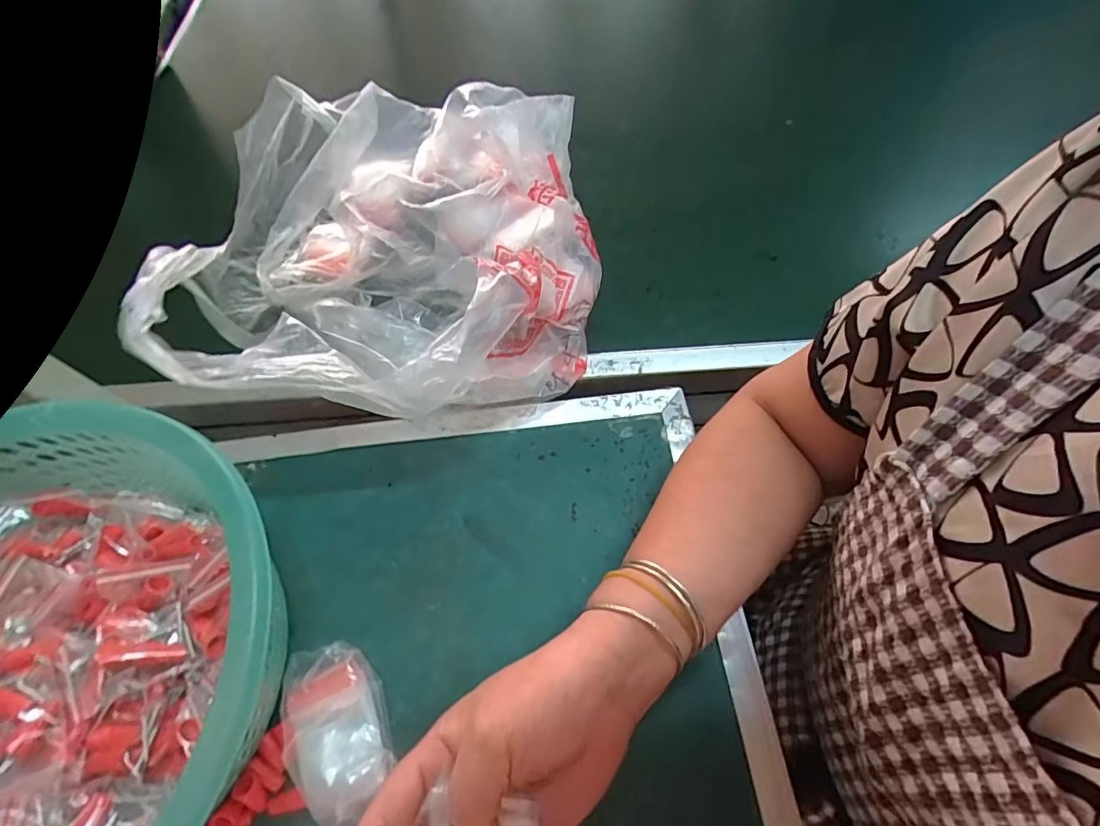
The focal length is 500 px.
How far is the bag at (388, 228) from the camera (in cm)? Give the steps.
Endpoints: (132, 279), (601, 276)
Actual size ≈ 37.4 cm
Apparent size = √((601 - 132)² + (279 - 276)²) = 469 px
Distance from the camera = focal length × actual size / apparent size = 500 × 37.4 / 469 = 39.9 cm
